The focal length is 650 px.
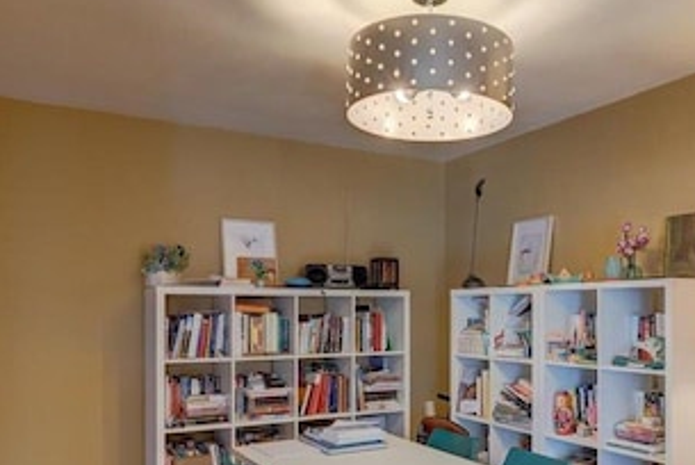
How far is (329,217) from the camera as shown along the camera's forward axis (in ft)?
14.2

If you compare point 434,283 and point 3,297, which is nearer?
point 3,297

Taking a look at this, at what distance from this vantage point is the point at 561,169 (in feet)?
12.0

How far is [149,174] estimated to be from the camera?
3.90m

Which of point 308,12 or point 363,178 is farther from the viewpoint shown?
point 363,178

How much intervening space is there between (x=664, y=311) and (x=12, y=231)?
322 cm

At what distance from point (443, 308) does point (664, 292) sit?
6.86ft

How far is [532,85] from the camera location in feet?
10.4

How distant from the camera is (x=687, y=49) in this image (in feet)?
8.74

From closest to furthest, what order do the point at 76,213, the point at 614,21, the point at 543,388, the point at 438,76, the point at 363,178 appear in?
the point at 438,76, the point at 614,21, the point at 543,388, the point at 76,213, the point at 363,178

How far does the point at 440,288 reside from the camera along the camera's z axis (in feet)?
15.3

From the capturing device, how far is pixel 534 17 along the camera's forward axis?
246 centimetres

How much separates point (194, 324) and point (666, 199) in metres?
2.49

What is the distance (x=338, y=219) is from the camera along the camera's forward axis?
14.3 feet

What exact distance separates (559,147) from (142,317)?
2556 millimetres

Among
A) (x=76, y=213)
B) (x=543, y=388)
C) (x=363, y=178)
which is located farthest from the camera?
(x=363, y=178)

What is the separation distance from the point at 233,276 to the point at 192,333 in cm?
48

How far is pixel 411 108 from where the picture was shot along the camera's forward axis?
7.39 feet

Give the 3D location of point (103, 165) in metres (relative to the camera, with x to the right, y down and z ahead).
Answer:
(-1.29, -0.33, 3.82)

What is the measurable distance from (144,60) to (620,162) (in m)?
2.30

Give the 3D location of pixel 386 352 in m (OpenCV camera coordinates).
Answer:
(0.25, 0.75, 3.98)

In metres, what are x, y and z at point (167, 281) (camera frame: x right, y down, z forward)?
(-0.93, 0.28, 3.57)

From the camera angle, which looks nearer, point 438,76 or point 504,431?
point 438,76
